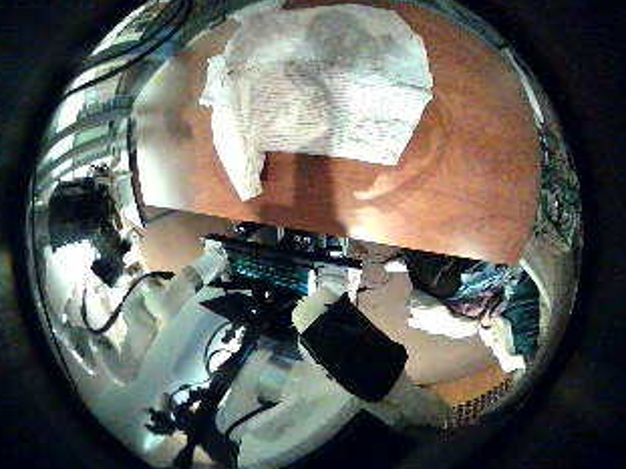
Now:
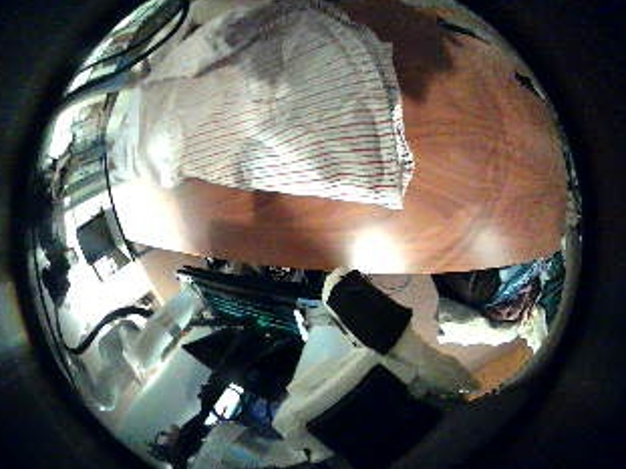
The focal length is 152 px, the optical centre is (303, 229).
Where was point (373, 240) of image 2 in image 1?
[371, 224]
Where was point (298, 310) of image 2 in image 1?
[313, 271]
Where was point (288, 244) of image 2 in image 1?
[329, 220]
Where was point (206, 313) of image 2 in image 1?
[224, 276]
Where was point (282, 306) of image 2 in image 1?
[302, 268]
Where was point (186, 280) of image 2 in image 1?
[213, 245]
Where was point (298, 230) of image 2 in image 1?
[337, 213]
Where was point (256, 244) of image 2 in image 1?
[309, 218]
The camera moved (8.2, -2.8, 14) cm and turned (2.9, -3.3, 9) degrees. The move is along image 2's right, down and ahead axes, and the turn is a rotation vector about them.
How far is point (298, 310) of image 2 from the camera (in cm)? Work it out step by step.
Match in image 1: (313, 271)
Lens distortion: too large to triangulate
Depth by eye ≈ 27.3 cm
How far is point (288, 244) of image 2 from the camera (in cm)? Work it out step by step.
Match in image 1: (329, 220)
Lens distortion: small
With the camera's turn undone = (329, 220) rotated by (-2.9, 3.3, -9) degrees = (337, 223)
Parallax in x = 337 − 288 = 49 px
Pixels from centre = 337 − 303 = 34 px
Depth = (focal length × move right − pixels from centre × move ahead) ÷ parallax = (152 × 8.2 − 34 × 14) ÷ 49 = (1246.4 − 476) ÷ 49 = 770.4 ÷ 49 = 15.7 cm
